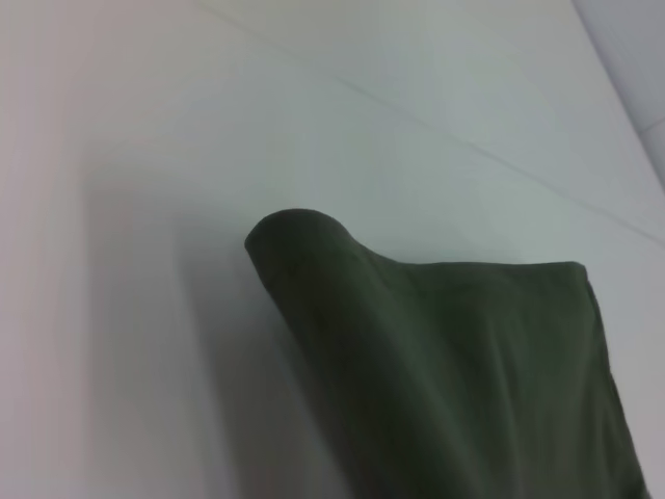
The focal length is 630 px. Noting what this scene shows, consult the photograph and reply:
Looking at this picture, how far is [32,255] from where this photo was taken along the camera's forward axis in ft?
0.656

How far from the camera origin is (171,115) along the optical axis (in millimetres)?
272

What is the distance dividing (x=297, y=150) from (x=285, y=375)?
0.126 m

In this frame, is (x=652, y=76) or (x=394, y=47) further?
(x=652, y=76)

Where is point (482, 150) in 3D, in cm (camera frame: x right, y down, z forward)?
(12.0, -7.9, 48.6)

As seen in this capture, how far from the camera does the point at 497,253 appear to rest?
420 millimetres

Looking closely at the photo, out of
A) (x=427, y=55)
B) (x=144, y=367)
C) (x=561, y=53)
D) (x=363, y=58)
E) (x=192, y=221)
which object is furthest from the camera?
(x=561, y=53)

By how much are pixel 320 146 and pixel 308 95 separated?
0.117 feet

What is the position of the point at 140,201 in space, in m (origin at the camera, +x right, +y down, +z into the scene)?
(-0.069, -0.020, 0.239)

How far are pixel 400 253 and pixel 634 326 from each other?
28.7 cm

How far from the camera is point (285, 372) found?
247 millimetres

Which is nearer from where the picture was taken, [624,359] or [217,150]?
[217,150]

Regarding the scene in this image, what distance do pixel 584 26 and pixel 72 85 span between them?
35.66 inches

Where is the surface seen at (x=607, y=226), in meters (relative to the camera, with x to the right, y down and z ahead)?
(0.266, -0.026, 0.602)

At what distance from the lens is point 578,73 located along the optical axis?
0.806 metres

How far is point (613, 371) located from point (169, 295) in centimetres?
35.1

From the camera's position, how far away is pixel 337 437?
0.818 feet

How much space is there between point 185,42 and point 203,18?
26 millimetres

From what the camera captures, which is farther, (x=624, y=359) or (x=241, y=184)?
(x=624, y=359)

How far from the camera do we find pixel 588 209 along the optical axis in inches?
23.12

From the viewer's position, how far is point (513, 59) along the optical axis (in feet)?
2.126

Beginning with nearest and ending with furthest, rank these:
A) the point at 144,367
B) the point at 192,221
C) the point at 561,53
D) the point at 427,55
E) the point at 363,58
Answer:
1. the point at 144,367
2. the point at 192,221
3. the point at 363,58
4. the point at 427,55
5. the point at 561,53

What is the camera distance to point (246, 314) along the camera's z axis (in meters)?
0.247
